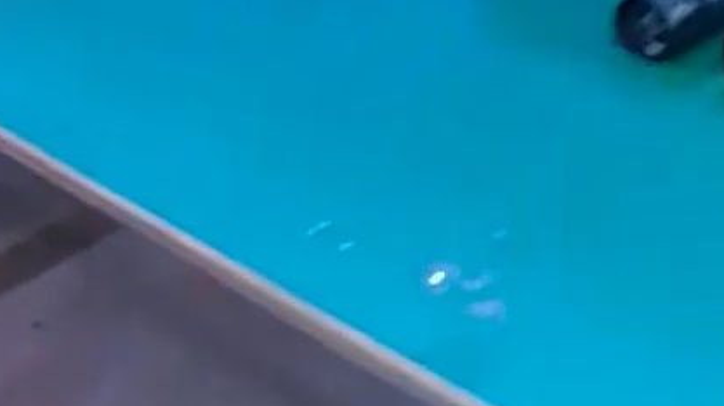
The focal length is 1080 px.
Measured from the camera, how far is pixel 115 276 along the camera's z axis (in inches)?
66.36

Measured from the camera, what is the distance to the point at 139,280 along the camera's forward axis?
1.655m

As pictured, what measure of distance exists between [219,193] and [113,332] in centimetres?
35.2

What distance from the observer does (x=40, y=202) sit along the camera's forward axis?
6.566ft

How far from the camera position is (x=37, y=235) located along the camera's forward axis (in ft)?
6.595

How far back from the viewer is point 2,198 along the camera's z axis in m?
2.052

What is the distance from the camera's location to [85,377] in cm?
160.4

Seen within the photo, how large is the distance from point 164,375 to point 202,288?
0.136 m

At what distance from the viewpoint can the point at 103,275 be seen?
1.700 metres

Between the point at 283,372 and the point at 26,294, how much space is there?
1.657ft

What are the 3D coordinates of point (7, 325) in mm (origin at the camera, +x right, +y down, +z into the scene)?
(-567, 196, 1743)

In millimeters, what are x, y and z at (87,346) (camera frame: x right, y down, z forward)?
(-414, 217, 1640)

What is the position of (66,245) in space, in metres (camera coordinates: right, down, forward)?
(-0.531, 0.077, 1.959)

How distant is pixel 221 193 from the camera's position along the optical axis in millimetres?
1412

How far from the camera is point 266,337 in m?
1.539
